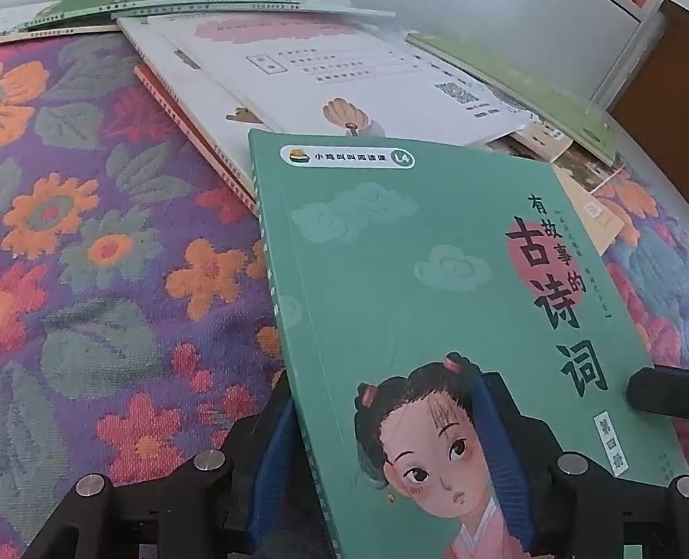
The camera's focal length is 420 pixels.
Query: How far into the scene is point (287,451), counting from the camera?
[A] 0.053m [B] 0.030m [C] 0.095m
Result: [C]
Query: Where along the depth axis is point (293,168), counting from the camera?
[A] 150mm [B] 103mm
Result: [A]
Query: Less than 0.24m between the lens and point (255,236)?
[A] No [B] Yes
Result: [B]
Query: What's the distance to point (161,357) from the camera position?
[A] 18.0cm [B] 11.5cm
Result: [B]
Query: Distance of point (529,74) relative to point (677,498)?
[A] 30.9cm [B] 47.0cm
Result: [B]
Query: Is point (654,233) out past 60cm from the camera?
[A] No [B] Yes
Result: [A]
